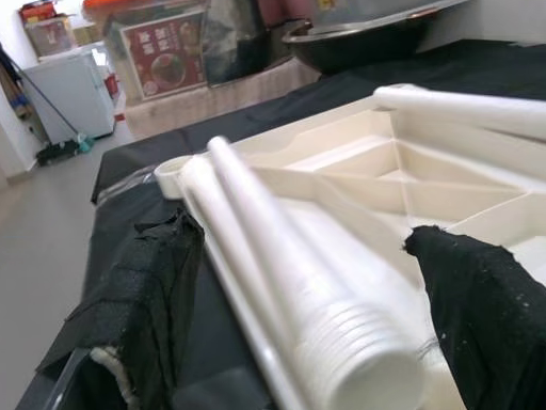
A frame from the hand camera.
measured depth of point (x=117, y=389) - 6.3 centimeters
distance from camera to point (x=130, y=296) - 6.9 centimeters
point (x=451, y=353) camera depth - 8.8 centimeters
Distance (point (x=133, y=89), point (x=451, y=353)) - 120.9 centimeters
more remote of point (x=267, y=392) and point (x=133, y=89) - point (x=133, y=89)
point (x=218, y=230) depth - 37.4 centimeters
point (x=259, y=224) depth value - 32.0 centimeters
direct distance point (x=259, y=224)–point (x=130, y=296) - 25.1 centimeters
